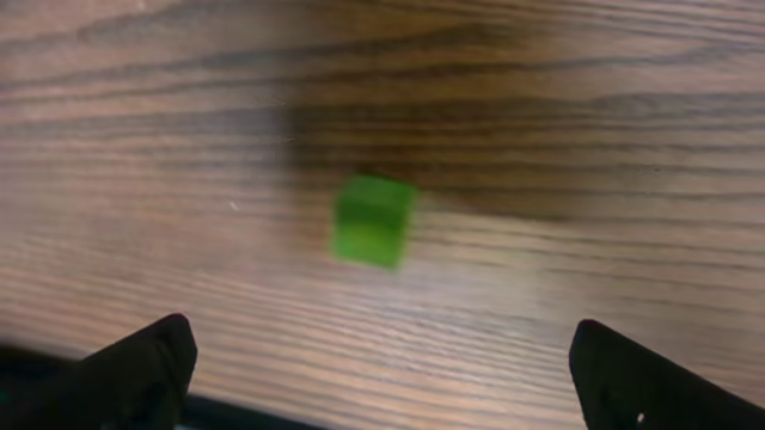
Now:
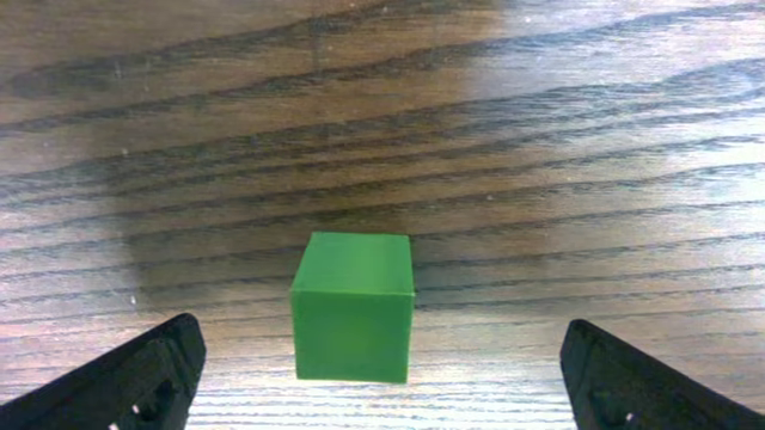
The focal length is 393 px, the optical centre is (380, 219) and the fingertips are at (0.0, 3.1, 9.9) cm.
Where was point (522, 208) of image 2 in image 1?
[494, 177]
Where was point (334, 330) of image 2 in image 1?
[356, 226]
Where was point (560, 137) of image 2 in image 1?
[523, 130]
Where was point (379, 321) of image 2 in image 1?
[383, 223]
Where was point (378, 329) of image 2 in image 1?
[381, 226]
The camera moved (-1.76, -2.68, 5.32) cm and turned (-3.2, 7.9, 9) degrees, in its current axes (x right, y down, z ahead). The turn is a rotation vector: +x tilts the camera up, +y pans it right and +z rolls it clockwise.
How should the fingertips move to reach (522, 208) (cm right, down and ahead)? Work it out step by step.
Same point in image 1: (494, 177)
Lens distortion: small
Without the rotation = (494, 177) rotated by (3.2, -7.9, -9) degrees = (429, 143)
Parallax in x = 429 - 522 = -93 px
Pixels from centre = 429 - 380 = 49 px
Depth = (focal length * move right - pixels from centre * move ahead) / parallax = (393 * (-1.76) - 49 * 5.32) / (-93) = (-691.68 - 260.68) / (-93) = -952.36 / (-93) = 10.2 cm
Right of the camera = (x - centre x) * depth / focal length = (522 - 380) * 10.2 / 393 = 3.7 cm
Down from the camera = (y - centre y) * depth / focal length = (208 - 219) * 10.2 / 393 = -0.3 cm
Offset = (right, down, depth) - fingertips = (3.7, -0.3, 10.2) - (0.0, 3.1, 9.9) = (3.7, -3.4, 0.3) cm
Would closing now pinch that exact spot? no
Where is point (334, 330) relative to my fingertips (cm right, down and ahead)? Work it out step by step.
Same point in image 1: (356, 226)
Lens distortion: small
Without the rotation = (356, 226) rotated by (3.2, -7.9, -9) degrees = (301, 212)
Parallax in y = 212 - 330 = -118 px
Pixels from centre = 212 - 219 = -7 px
Depth = (focal length * move down - pixels from centre * move ahead) / parallax = (393 * (-2.68) - (-7) * 5.32) / (-118) = (-1053.24 - (-37.24)) / (-118) = -1016 / (-118) = 8.6 cm
Right of the camera = (x - centre x) * depth / focal length = (334 - 380) * 8.6 / 393 = -1.0 cm
Down from the camera = (y - centre y) * depth / focal length = (330 - 219) * 8.6 / 393 = 2.4 cm
Offset = (right, down, depth) - fingertips = (-1.0, 2.4, 8.6) - (0.0, 3.1, 9.9) = (-1.0, -0.7, -1.3) cm
Would closing now pinch that exact spot? maybe
